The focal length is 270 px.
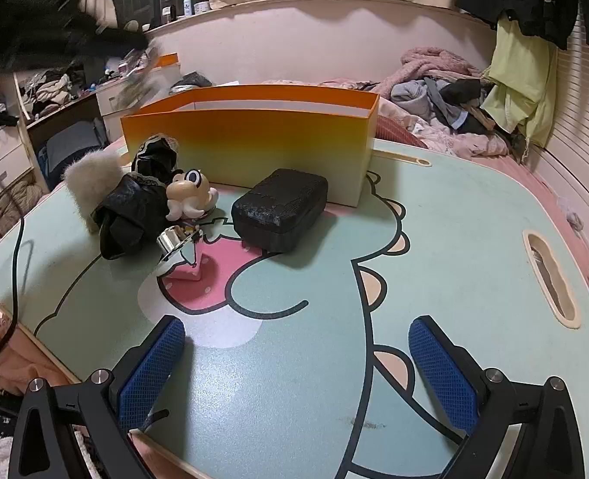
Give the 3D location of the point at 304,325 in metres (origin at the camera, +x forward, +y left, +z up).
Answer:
(0.118, -0.004, -0.039)

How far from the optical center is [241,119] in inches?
6.69

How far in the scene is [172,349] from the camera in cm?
9.3

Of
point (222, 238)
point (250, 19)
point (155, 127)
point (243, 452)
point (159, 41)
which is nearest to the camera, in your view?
point (243, 452)

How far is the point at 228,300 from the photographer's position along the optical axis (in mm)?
129

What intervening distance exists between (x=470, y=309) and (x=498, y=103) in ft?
3.526

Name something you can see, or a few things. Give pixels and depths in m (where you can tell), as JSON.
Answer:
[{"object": "orange box", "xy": [253, 142], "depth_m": 0.177}, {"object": "black cable", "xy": [15, 264]}, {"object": "mint table", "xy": [448, 234], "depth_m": 0.167}, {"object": "black case", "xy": [279, 208], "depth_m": 0.142}, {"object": "fur pom", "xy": [93, 180], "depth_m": 0.143}]

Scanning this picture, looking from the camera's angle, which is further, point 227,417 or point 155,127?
point 155,127

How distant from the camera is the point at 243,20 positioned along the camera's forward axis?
1.086 metres

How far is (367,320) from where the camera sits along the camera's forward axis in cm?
11.9

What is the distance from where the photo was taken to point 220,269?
0.146 m

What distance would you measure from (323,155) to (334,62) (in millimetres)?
1326

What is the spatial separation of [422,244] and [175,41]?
6.026 feet

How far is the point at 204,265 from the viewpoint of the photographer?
14.8 cm

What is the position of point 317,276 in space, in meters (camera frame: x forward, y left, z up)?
(0.141, -0.012, -0.020)

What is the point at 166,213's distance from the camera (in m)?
0.157

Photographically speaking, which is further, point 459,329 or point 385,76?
point 385,76

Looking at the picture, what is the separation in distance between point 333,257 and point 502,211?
181mm
